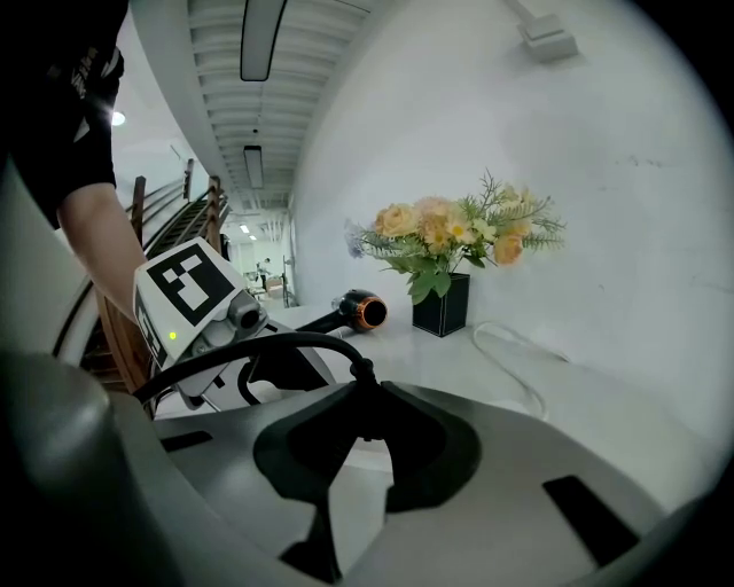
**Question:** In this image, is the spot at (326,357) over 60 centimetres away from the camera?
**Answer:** nope

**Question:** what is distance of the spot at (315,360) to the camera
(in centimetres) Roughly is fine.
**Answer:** Maybe 18 centimetres.

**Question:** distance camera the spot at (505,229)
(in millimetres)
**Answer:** Maybe 151 millimetres.

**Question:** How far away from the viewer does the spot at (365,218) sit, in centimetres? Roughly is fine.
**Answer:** 72 centimetres, roughly.

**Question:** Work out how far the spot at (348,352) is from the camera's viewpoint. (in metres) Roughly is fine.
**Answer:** Approximately 0.10 metres.

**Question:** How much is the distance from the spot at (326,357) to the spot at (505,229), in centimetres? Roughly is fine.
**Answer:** Best guess: 32 centimetres.

